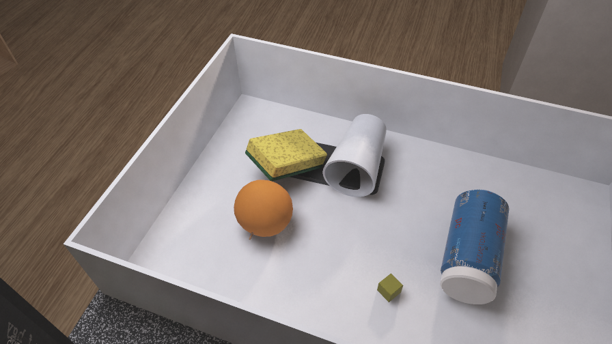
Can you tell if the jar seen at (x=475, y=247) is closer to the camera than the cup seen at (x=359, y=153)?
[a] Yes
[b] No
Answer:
a
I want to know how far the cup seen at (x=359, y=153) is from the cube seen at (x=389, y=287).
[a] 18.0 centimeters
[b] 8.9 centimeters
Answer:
a
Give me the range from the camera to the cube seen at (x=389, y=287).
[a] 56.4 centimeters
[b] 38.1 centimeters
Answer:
a
